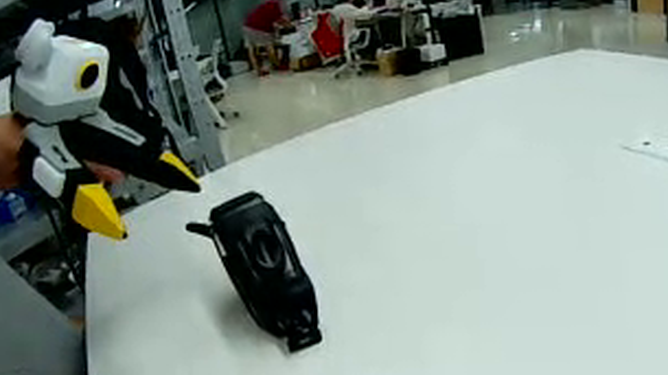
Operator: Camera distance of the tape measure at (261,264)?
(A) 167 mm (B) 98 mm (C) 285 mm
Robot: C
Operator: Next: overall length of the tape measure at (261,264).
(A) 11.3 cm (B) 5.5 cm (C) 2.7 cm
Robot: A
